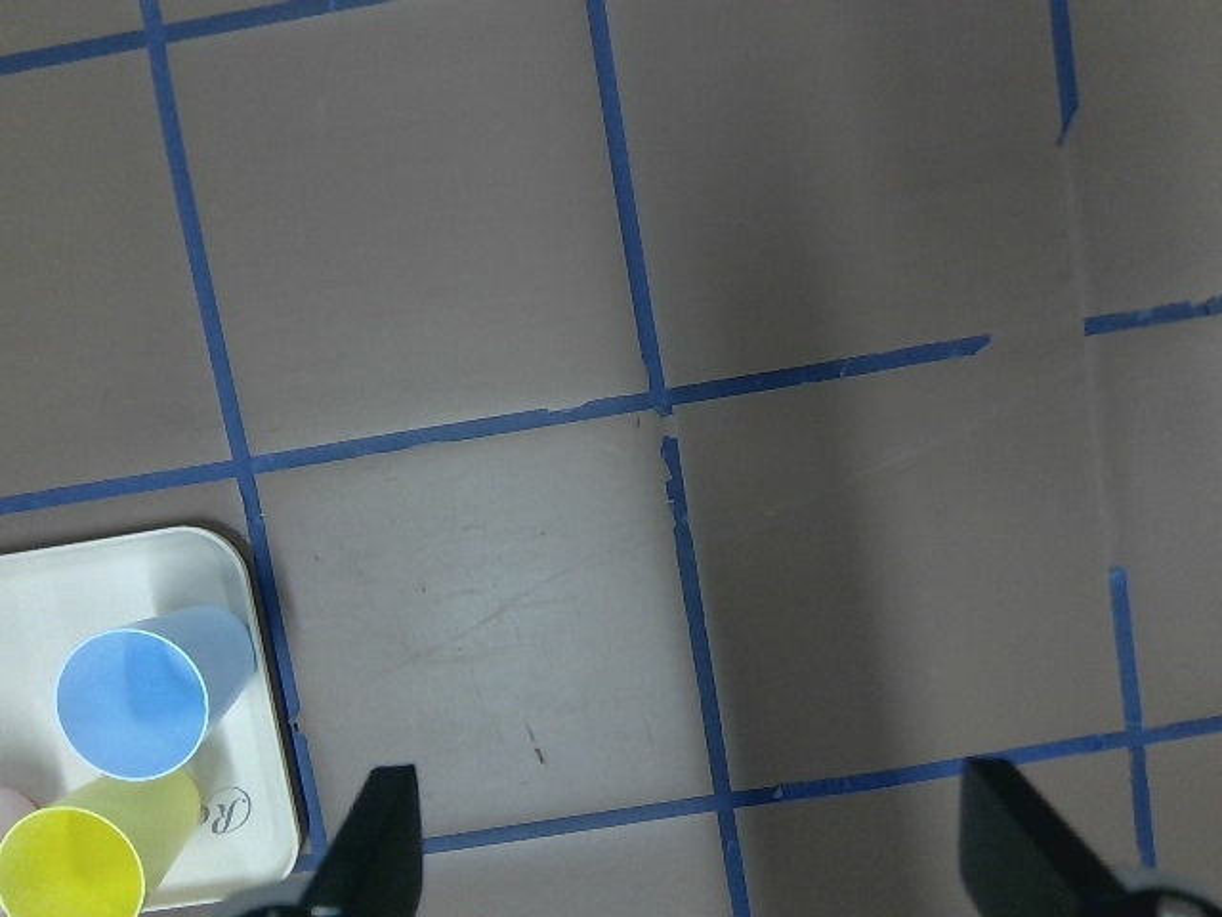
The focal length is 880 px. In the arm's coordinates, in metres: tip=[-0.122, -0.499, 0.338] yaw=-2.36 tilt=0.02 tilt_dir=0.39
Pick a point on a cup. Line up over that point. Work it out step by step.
Cup: at (146, 686)
Going straight down, the gripper lands at: (650, 504)
Offset right in the picture ~ -0.267 m
Offset up in the picture ~ -0.087 m
Picture right, in the arm's axes = (cos(yaw), sin(yaw)) = (cos(-2.36), sin(-2.36)) = (-0.710, -0.704)
Picture up, in the arm's axes = (-sin(yaw), cos(yaw)) = (0.704, -0.710)
Move = offset right * picture right + offset up * picture up = -0.267 * (-0.710, -0.704) + (-0.087) * (0.704, -0.710) = (0.128, 0.250) m
New position = tip + move = (-0.122, -0.499) + (0.128, 0.250) = (0.006, -0.249) m
Distance to move = sqrt(0.128**2 + 0.250**2) = 0.281 m
Lined up to begin with (within 0.02 m)? 0.281 >= 0.02, so no
